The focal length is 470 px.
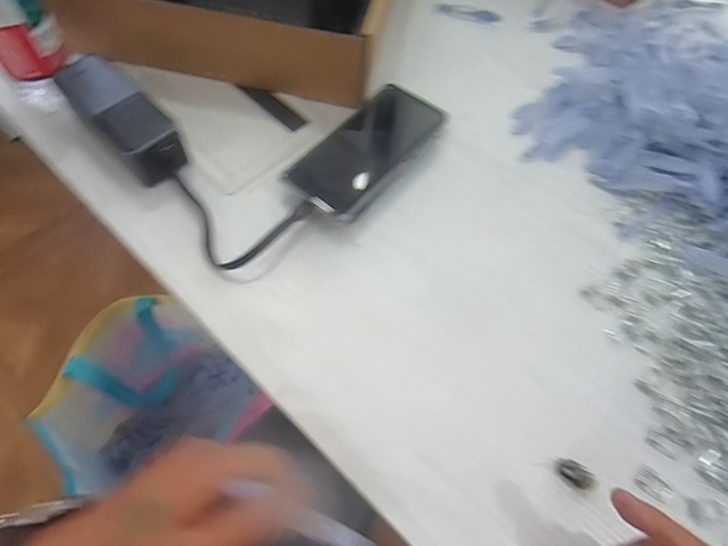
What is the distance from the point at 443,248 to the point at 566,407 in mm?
160

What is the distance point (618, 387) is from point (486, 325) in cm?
11.1

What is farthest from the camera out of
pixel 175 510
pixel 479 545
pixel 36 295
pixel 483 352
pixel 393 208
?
pixel 36 295

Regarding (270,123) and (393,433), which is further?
(270,123)

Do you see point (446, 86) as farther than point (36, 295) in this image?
No

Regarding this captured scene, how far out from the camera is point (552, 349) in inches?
14.94

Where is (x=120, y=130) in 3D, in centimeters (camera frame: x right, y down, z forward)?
(-20.4, -11.9, 38.9)

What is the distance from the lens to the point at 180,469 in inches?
10.35

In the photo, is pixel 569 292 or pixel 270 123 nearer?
pixel 569 292

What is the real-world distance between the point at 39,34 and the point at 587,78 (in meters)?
0.528

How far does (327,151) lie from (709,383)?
366 mm

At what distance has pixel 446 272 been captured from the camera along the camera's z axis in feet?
1.325

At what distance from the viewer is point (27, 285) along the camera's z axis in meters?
1.110

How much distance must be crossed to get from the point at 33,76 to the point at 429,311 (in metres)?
0.415

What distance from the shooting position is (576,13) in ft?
1.908

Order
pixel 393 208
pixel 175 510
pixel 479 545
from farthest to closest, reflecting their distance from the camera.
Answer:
pixel 393 208
pixel 479 545
pixel 175 510

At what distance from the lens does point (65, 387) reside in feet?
2.386

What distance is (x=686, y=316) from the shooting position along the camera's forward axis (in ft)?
1.296

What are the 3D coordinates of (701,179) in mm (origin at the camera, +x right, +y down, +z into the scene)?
(308, -86, 434)

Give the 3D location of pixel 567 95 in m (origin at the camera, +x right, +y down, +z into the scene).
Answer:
(0.213, -0.185, 0.495)

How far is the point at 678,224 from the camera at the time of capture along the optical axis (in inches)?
17.14

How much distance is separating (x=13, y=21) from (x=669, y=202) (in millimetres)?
596

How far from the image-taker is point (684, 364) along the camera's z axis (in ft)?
1.235
